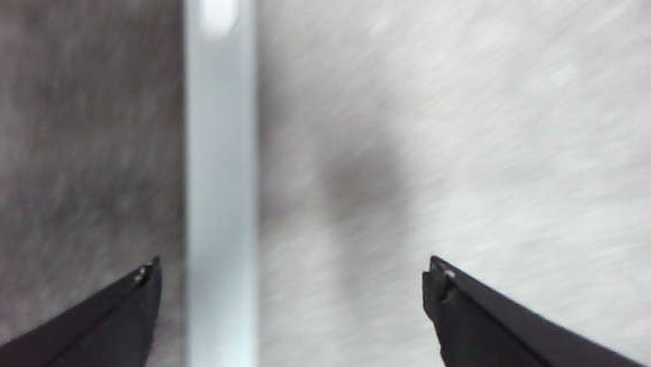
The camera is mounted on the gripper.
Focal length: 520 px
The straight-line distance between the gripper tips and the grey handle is 1.7 inches.
